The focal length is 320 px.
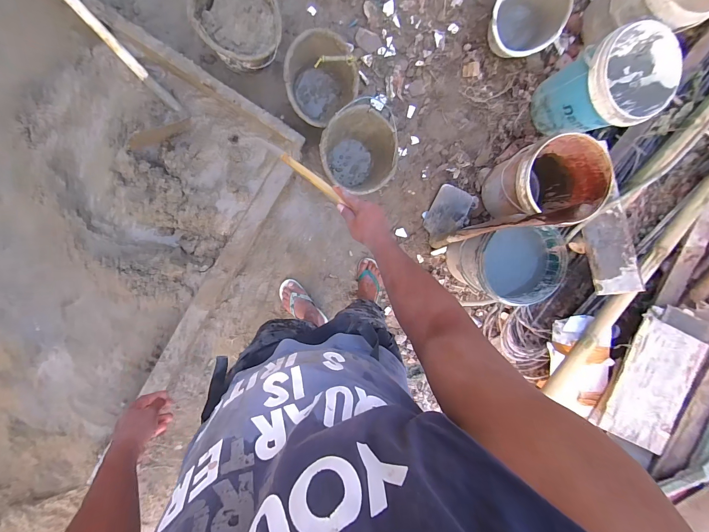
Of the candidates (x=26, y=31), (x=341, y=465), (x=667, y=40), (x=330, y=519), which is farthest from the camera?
(x=26, y=31)

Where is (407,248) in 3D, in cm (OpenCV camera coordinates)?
(23.7, -8.0, 139.8)

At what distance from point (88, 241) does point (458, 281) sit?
1466mm

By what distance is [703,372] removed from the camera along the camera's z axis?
134.7cm

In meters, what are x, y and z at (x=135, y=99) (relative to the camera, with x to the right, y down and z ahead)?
(-0.836, -0.635, 1.205)

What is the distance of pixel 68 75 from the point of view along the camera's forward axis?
3.744ft

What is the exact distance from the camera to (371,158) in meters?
1.311

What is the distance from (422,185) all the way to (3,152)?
1.766 metres

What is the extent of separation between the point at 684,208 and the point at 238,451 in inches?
75.35

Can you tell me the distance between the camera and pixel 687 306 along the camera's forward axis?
1.372 m

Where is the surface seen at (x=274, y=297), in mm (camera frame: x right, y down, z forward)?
(-345, 137, 1355)

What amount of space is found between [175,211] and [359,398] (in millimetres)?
1118

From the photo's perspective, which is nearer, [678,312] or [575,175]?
[575,175]

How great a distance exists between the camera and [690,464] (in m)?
1.296

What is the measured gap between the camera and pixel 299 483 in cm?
22.4

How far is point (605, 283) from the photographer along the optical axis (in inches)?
49.10

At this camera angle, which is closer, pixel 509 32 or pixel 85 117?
pixel 85 117

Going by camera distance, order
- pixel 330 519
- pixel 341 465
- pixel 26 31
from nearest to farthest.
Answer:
1. pixel 330 519
2. pixel 341 465
3. pixel 26 31

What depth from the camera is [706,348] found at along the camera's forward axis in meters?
1.340

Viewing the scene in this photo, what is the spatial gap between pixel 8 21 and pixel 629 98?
2.354 meters

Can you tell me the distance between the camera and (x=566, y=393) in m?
1.324

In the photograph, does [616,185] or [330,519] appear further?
[616,185]

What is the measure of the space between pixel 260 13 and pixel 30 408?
69.55 inches
